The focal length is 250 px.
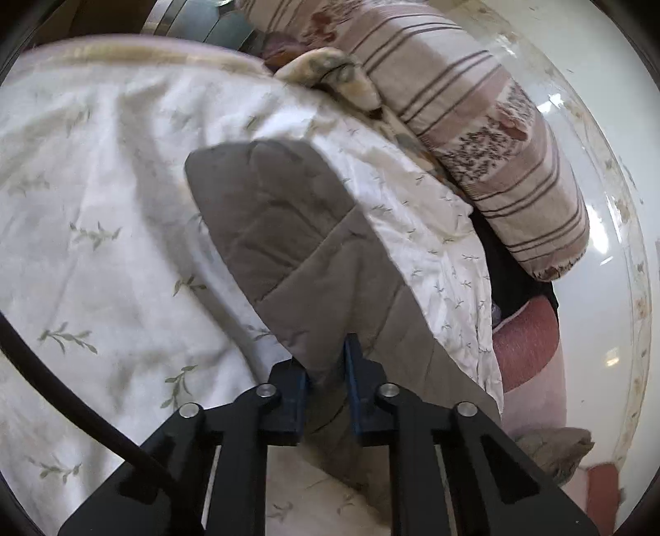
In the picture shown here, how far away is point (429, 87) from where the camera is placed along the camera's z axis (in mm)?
241

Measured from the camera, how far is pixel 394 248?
0.252m

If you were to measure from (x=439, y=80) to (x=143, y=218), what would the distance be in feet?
1.134

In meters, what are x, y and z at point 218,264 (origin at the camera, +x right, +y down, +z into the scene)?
(-0.055, -0.006, 0.119)

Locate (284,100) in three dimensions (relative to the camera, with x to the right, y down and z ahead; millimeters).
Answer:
(-45, -178, 210)

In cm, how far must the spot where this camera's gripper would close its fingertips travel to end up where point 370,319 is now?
3.5

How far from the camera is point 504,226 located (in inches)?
12.79

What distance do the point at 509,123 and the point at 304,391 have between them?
375 millimetres

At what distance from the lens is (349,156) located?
249 mm

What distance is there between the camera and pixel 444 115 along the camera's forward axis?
0.845ft

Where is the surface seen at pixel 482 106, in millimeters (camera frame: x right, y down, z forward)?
(198, -218, 227)

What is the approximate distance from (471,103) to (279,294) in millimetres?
328

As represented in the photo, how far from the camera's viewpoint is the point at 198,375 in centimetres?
9.3

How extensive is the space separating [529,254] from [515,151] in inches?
6.89

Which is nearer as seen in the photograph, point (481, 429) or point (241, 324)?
point (481, 429)

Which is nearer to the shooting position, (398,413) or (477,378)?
(398,413)

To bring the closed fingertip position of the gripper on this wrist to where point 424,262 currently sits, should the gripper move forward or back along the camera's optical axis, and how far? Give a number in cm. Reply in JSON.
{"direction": "forward", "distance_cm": 15.4}

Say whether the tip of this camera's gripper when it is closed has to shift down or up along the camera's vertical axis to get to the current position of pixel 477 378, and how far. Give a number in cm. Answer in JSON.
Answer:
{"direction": "down", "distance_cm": 13.1}

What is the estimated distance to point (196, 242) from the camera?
0.114 metres

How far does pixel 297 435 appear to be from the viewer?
0.216 ft

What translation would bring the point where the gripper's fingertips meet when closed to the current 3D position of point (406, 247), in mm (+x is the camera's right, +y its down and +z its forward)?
(85, -66, 137)

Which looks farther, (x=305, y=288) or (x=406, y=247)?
(x=406, y=247)

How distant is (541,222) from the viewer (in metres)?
0.273

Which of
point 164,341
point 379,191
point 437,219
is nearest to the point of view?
point 164,341

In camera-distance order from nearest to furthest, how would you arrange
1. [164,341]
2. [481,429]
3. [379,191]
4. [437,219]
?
[481,429] → [164,341] → [379,191] → [437,219]

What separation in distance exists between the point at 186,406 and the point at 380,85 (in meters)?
0.374

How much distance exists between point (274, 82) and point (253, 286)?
9.21 inches
